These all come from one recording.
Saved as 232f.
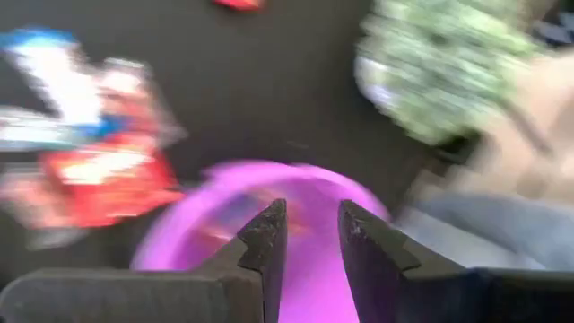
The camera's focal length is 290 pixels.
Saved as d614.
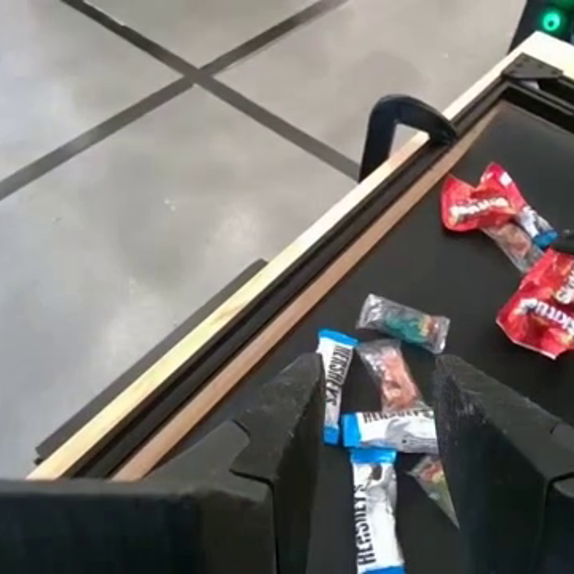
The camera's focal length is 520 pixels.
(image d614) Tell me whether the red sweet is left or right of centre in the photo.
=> right
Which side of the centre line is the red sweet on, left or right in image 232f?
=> left
